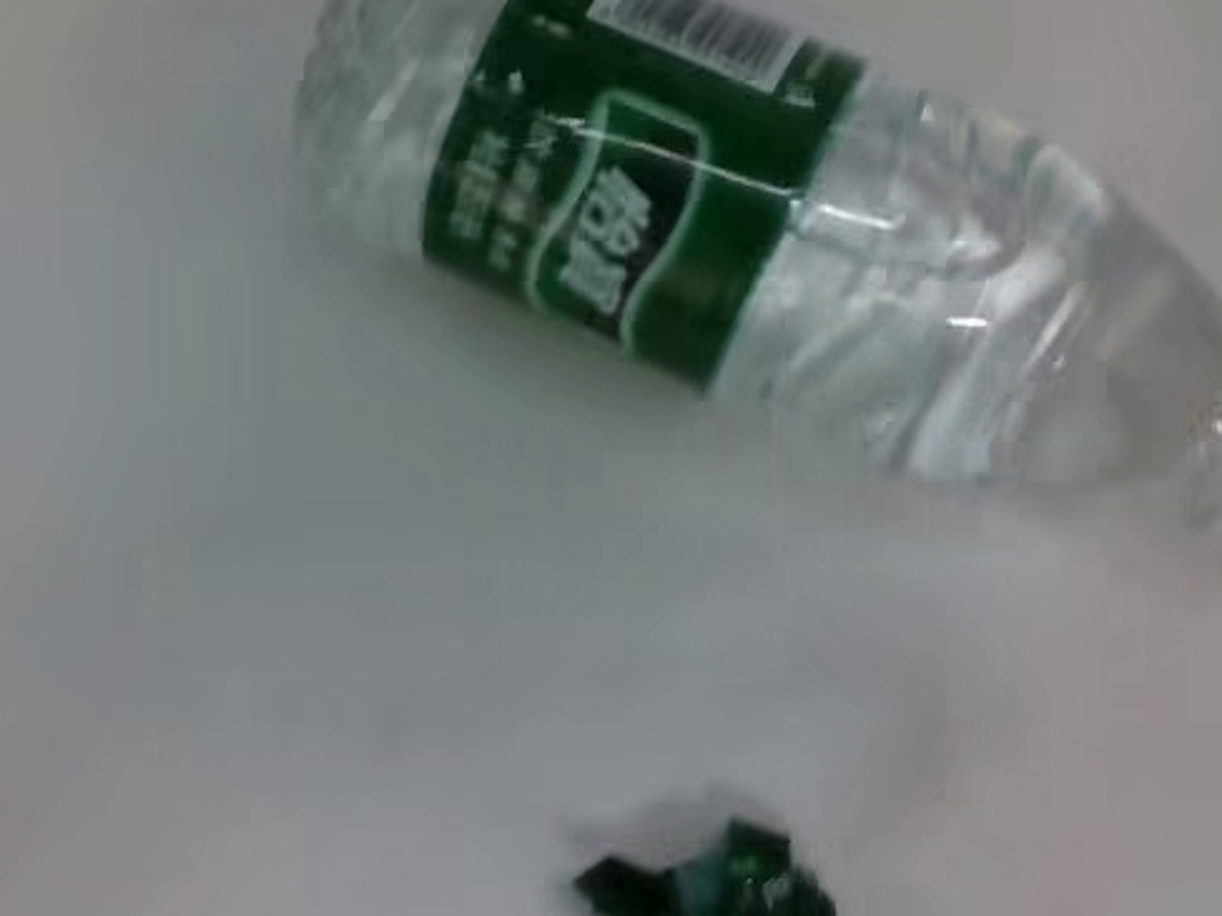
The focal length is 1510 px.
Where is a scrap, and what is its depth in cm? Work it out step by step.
Pixel: (716, 912)
Edges: (575, 890), (824, 890)
Apparent size = 824 - 575 = 249 px
Real size ≈ 4.0 cm
Distance from the camera = focal length × real size / apparent size = 1510 × 4.0 / 249 = 24.3 cm
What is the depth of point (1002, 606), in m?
0.262
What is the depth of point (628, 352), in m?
0.249
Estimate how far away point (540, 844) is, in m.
0.251
